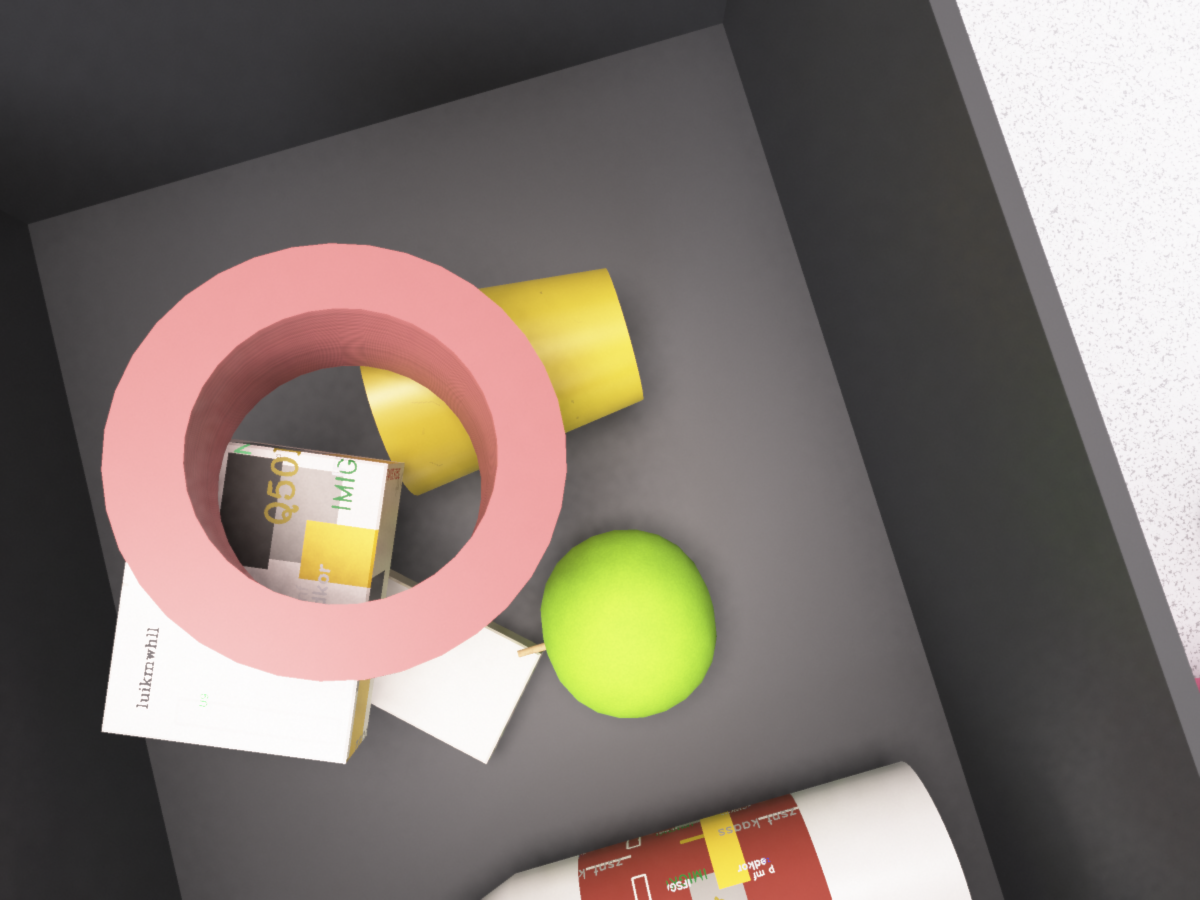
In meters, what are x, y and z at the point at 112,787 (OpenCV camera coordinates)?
(-0.168, 0.117, 0.330)

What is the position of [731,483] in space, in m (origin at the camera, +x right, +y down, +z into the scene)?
(0.050, 0.013, 0.362)

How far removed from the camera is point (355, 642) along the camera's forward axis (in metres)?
0.229

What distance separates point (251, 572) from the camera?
279 millimetres

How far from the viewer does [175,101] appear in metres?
0.328

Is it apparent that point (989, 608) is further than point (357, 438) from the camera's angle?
No

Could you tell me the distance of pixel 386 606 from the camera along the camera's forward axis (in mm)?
232

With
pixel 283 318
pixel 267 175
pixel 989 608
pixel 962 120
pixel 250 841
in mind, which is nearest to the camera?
pixel 962 120

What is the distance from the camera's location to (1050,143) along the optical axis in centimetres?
37.6

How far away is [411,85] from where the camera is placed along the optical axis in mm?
361

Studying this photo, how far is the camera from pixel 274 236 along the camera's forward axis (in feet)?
1.239

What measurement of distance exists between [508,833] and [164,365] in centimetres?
21.3

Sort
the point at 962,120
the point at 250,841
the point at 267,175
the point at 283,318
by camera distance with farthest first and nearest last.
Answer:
the point at 267,175, the point at 250,841, the point at 283,318, the point at 962,120

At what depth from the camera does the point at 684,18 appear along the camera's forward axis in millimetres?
370

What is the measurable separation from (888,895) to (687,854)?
6.2cm

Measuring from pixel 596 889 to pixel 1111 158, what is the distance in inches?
13.07

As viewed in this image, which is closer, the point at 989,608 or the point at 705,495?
the point at 989,608

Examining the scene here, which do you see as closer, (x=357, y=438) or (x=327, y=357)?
(x=327, y=357)

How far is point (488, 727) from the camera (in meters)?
0.336

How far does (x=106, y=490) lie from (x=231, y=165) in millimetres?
201

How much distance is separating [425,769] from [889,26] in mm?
287

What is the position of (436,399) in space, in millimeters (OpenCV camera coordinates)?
(-52, -16, 304)

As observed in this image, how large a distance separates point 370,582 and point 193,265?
0.574ft
